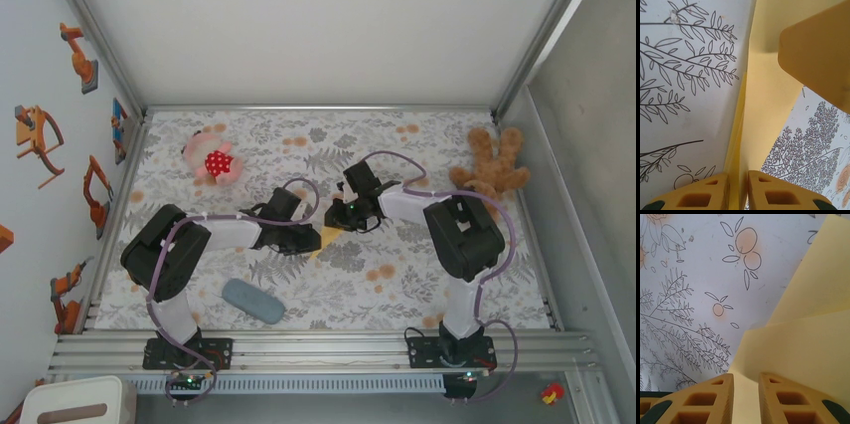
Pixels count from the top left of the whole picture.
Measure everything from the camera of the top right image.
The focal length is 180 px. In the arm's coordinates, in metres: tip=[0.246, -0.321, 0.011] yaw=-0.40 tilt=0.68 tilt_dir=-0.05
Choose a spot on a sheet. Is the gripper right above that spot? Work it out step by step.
Sheet: at (766, 108)
Going straight down, the gripper lands at: (737, 180)
Error right in the image ≈ 0.021 m
Error up in the image ≈ 0.034 m
Image right, in the arm's axes = (cos(yaw), sin(yaw)) = (cos(-0.40), sin(-0.40)) = (0.921, -0.389)
Image up, in the arm's axes = (-sin(yaw), cos(yaw)) = (0.389, 0.921)
Move = error right × image right + error up × image up = 0.021 × (0.921, -0.389) + 0.034 × (0.389, 0.921) = (0.033, 0.023) m
Target = tip + move = (0.246, -0.321) + (0.033, 0.023) = (0.279, -0.298) m
Distance to move = √(0.033² + 0.023²) = 0.040 m
Lined up (within 0.02 m)? 0.040 ≥ 0.02, so no
